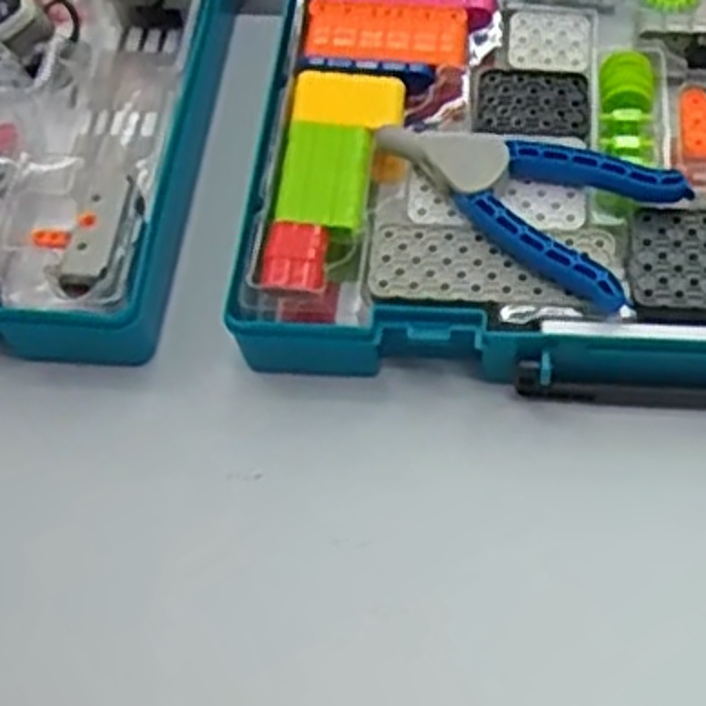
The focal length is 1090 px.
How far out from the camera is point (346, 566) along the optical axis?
0.46 m

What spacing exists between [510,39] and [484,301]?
0.14 m

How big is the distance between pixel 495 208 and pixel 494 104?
0.07 metres

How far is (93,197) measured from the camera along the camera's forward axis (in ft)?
1.60

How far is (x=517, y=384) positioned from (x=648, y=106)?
0.15m

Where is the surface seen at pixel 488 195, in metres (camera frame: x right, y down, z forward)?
(0.057, -0.065, 0.453)

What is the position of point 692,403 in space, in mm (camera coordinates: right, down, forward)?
(143, 21, 446)

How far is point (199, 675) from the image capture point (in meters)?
0.47

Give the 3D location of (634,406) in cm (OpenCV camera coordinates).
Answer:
(11.9, 2.3, 45.0)

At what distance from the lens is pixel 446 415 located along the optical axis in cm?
45.4

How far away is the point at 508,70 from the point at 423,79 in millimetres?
41

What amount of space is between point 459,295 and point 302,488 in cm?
10.3

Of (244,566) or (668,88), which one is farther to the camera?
(668,88)

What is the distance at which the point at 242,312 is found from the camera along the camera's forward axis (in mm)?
450

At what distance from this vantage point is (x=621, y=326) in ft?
1.42

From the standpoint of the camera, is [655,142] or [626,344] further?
[655,142]

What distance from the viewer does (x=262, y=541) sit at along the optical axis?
0.46 m

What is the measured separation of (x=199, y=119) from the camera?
1.791ft

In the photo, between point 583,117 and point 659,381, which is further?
point 583,117

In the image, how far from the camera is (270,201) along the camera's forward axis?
1.580 ft

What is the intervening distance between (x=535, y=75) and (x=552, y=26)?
0.110 ft
